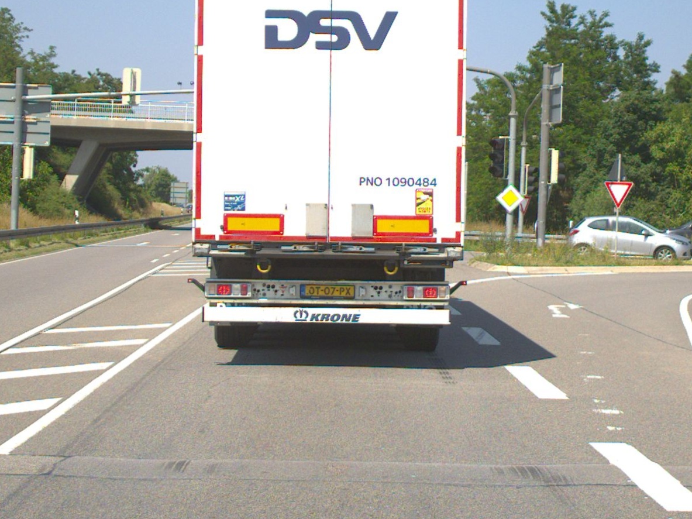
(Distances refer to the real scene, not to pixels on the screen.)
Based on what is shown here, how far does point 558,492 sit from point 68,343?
1150 centimetres

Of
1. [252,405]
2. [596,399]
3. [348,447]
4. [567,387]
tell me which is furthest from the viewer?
[567,387]

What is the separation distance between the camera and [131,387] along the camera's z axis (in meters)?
16.7

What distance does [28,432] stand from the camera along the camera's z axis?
13308 millimetres

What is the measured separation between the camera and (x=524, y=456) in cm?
1261

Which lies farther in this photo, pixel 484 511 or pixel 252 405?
pixel 252 405

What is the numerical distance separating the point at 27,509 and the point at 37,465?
1655 mm

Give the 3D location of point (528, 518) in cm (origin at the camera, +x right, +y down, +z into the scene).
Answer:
(91, 129, 1002)

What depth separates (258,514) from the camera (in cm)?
994

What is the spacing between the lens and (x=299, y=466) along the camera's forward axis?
11.8 m

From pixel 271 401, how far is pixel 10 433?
308 cm

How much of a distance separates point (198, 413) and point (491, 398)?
270 cm

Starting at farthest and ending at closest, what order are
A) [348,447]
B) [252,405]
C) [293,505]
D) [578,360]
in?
[578,360], [252,405], [348,447], [293,505]

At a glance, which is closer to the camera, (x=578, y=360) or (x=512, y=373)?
(x=512, y=373)

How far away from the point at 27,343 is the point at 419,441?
29.7 ft

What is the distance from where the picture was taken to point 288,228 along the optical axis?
18.6 metres

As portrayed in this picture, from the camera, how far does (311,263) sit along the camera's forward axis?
2215cm

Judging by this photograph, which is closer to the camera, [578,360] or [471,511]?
[471,511]

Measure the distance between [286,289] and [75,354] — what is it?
2.43 metres

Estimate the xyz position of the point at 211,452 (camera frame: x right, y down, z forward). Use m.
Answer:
(-0.83, 1.19, 12.42)

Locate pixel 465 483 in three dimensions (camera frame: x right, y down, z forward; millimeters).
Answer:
(677, 1257, 11323)

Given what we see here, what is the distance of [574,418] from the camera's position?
15.0 meters

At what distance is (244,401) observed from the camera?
51.6 ft
